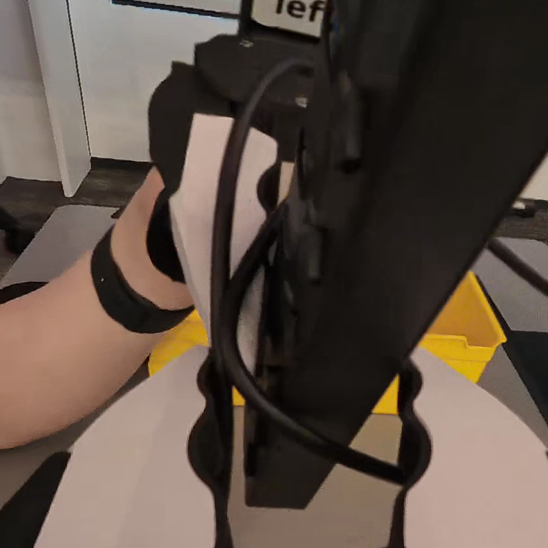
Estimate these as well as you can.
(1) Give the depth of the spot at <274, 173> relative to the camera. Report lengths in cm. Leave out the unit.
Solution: 16.2
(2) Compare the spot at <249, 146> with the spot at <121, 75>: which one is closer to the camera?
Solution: spot at <249, 146>
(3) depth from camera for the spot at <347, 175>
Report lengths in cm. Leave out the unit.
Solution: 7.3
